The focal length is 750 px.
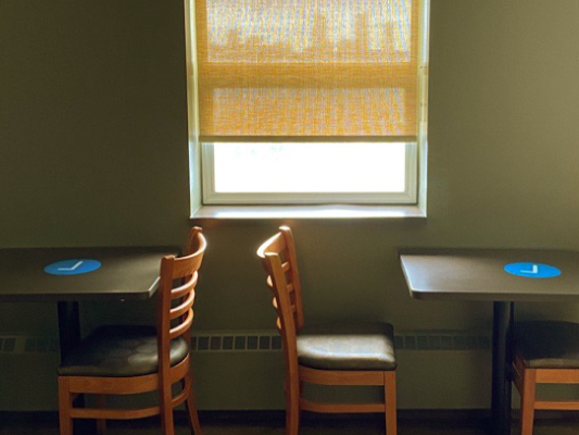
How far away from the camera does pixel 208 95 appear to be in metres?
3.19

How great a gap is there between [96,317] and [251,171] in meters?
0.91

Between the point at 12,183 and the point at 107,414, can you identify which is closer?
the point at 107,414

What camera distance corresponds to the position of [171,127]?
3.10m

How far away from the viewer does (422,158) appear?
10.5 feet

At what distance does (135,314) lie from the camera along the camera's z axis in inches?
128

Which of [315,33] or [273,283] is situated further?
[315,33]

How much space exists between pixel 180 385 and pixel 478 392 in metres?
1.27

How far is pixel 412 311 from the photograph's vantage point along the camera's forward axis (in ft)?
10.5

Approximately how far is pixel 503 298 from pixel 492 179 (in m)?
0.77

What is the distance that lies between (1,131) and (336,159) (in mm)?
1401

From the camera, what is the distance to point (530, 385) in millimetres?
2610

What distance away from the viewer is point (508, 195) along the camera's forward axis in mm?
3092

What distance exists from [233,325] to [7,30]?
1512 millimetres

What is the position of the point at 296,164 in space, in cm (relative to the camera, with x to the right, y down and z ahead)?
(3, -23, 333)

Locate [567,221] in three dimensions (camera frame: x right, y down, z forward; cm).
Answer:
(117, 2, 309)

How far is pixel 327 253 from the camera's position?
318 cm

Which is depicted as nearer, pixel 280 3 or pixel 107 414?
pixel 107 414

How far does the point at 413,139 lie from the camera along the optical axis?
3180 mm

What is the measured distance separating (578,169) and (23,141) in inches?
90.3

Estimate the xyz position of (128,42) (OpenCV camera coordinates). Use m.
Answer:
(-0.64, -0.70, 3.06)
